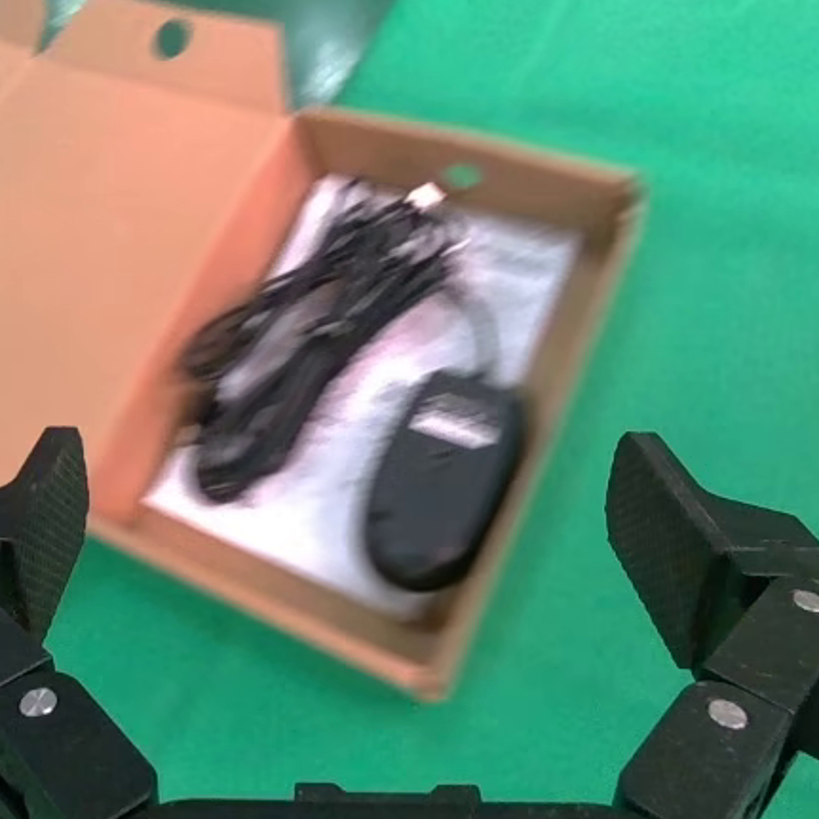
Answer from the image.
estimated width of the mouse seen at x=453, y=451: 0.052 m
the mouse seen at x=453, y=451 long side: 0.096 m
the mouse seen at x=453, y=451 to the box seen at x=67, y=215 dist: 0.271 m
